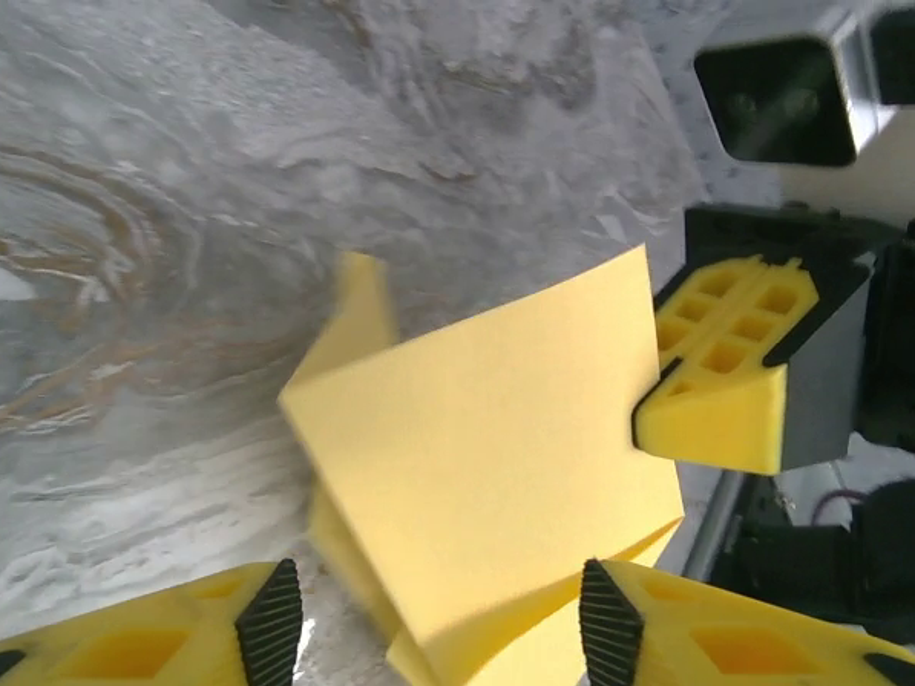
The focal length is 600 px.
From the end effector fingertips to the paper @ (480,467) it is 59 mm.
